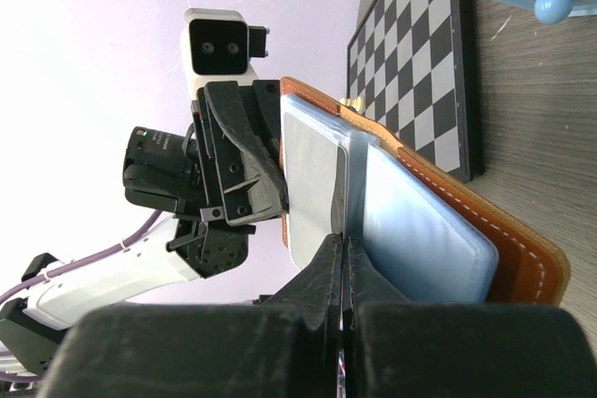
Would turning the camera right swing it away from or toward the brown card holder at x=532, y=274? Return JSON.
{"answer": "toward"}
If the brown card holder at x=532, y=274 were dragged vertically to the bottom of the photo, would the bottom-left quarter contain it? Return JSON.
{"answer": "no"}
